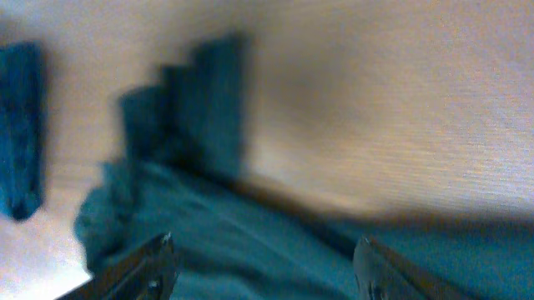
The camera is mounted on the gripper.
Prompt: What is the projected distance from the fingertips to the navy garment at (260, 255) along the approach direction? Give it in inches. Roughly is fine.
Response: 3

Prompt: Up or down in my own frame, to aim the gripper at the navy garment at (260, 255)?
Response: down

